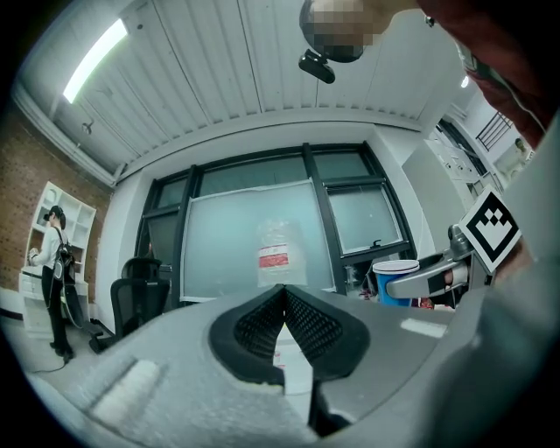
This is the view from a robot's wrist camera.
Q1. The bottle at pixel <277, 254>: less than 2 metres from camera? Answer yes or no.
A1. Yes

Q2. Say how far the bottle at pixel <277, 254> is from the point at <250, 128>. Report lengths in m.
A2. Around 1.55 metres

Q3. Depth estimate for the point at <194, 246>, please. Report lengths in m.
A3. Around 1.32 metres

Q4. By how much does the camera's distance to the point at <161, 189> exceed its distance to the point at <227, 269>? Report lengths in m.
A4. Around 0.53 metres

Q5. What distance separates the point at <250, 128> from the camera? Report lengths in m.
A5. Around 1.38 metres

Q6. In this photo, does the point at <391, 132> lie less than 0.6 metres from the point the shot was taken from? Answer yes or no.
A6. No

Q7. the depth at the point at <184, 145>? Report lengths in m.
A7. Around 1.40 metres

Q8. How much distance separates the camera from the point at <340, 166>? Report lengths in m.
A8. Around 1.66 metres

